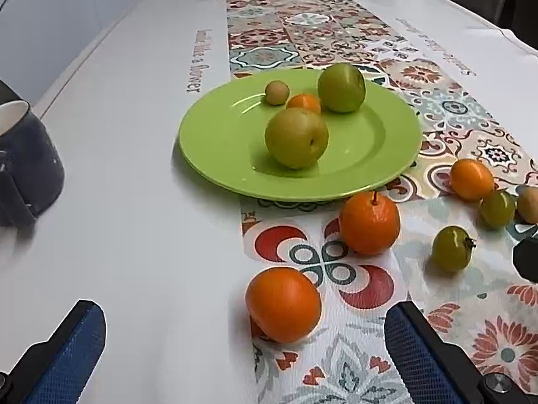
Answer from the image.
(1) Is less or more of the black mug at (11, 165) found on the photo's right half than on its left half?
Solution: Less.
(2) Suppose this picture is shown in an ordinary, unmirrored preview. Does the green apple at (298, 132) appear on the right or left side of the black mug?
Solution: Right.
